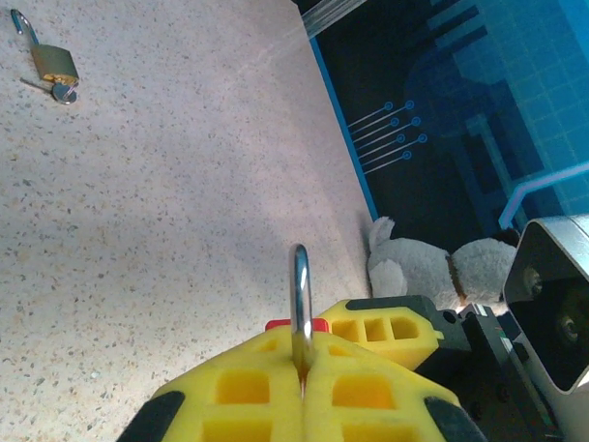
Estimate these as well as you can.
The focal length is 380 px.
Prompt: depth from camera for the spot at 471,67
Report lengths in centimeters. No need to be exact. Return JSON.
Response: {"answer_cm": 68}

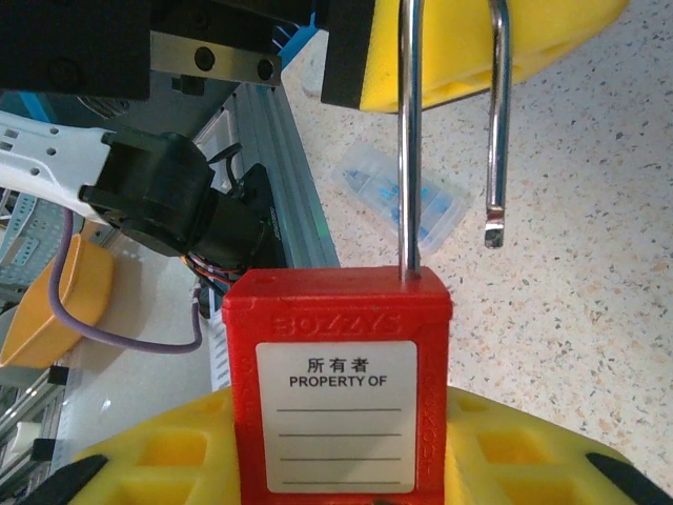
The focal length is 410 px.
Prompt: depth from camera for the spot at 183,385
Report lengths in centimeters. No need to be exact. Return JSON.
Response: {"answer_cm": 42}

